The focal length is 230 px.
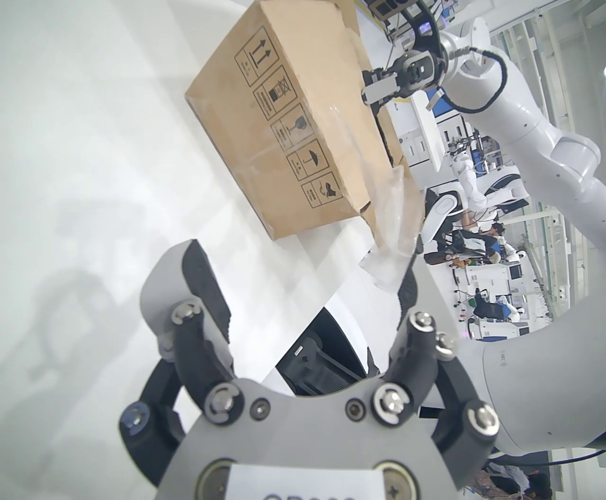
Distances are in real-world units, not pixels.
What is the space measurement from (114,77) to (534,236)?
280.14 inches

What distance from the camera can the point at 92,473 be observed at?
0.518 ft

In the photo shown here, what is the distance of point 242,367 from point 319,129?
0.968 feet

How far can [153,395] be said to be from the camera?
71 mm

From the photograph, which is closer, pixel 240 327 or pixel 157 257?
pixel 157 257

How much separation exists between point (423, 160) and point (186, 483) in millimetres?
3421

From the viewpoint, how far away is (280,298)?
0.359 meters

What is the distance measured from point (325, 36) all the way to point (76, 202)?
319mm

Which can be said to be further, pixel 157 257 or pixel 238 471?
pixel 157 257

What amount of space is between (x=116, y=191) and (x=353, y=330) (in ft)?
3.111

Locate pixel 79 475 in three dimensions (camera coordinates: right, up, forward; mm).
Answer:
(-180, -176, 152)

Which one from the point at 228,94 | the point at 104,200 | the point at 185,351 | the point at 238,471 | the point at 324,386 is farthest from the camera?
the point at 324,386

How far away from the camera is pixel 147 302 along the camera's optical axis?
80mm

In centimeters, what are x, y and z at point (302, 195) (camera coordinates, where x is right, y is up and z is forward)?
(-0.9, 7.0, 29.3)

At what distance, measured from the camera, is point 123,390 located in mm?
187

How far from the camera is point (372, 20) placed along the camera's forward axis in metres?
3.454

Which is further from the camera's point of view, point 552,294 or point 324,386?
point 552,294

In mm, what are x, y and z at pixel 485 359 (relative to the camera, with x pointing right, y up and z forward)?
(363, -228, 447)

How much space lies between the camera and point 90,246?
196mm

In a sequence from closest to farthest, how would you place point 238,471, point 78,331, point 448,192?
1. point 238,471
2. point 78,331
3. point 448,192

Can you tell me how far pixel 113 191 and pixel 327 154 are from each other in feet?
0.735

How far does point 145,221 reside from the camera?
236 millimetres

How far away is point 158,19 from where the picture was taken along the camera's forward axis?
0.915ft
